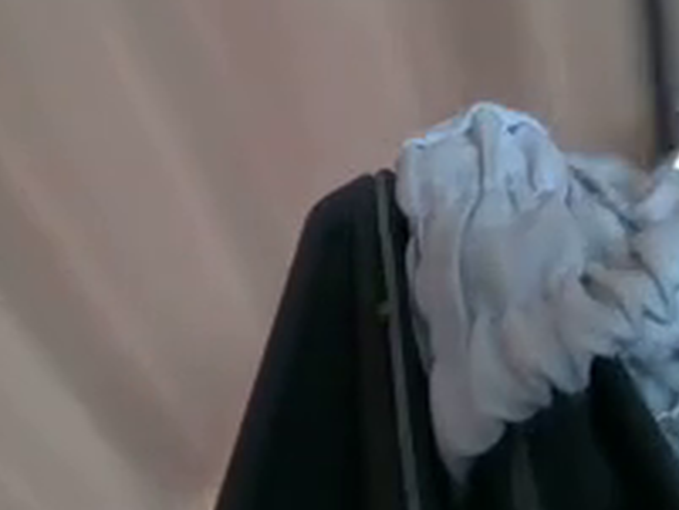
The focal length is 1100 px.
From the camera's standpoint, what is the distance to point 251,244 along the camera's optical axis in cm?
93.7

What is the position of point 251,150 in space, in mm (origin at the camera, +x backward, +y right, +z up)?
(-906, -74, 87)

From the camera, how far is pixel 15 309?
83.8cm

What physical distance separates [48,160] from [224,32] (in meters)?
0.167

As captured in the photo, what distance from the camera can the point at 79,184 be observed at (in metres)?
0.826

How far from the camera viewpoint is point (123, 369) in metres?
0.941

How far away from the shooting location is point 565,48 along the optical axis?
1075 millimetres

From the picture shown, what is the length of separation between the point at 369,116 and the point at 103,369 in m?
0.319

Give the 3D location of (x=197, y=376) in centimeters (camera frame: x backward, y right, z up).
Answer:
(-98.6, -12.9, -11.0)

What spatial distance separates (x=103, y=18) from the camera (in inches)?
29.75

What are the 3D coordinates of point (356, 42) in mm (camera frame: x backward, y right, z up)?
(-917, 13, 179)

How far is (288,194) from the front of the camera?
0.954 metres

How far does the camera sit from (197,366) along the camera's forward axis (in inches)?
38.60

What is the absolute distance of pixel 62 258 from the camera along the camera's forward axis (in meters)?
0.856
